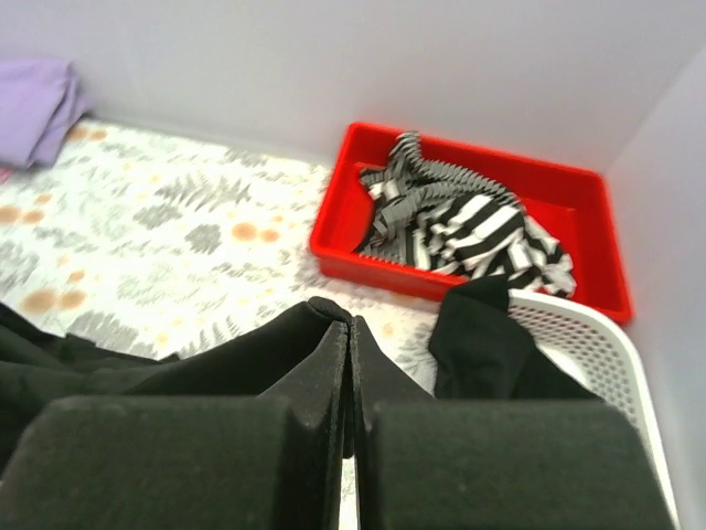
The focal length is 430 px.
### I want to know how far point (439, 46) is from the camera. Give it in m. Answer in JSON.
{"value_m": 0.616}

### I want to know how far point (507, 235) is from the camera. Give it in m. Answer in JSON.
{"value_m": 0.621}

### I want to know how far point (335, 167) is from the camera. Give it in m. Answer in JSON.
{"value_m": 0.669}

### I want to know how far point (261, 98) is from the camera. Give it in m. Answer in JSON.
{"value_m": 0.730}

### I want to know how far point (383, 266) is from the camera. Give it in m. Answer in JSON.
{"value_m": 0.563}

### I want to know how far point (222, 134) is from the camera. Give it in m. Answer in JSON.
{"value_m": 0.793}

